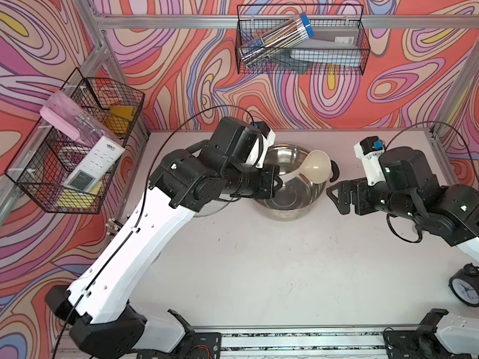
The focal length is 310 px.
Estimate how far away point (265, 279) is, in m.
0.86
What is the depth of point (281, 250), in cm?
91.9
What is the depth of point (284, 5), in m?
0.91
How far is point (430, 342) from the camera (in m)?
0.65
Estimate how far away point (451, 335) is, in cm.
61.7
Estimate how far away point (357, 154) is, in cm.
61.9
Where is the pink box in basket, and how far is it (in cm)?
(73, 116), 72.9 cm
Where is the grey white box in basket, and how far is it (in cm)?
(339, 44), 90.1 cm
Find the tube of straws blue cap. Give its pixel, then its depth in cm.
(296, 31), 78.9 cm
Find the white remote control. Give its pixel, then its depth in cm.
(98, 157), 69.2 cm
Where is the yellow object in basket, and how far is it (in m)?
(119, 117), 0.793 m
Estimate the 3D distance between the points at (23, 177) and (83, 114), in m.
0.19
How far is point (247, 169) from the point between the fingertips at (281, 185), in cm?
14.0
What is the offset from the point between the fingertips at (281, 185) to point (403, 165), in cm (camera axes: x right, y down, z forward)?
18.8, -4.7, -17.9
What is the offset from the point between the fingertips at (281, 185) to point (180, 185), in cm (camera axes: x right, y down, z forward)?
-13.8, -2.2, -24.7
